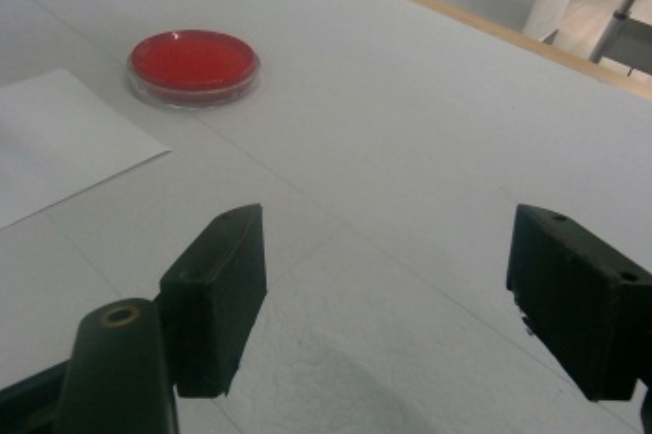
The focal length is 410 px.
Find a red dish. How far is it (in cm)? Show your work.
Position in the image: (194, 66)
Endpoints: (129, 67), (258, 67)
Size in pixels = 258 - 129 = 129 px
Physical size ≈ 7.5 cm
Distance = focal length × physical size / size in pixels = 410 × 7.5 / 129 = 23.8 cm
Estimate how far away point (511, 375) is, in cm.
15.2
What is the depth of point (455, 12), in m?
0.479
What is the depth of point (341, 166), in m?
0.224
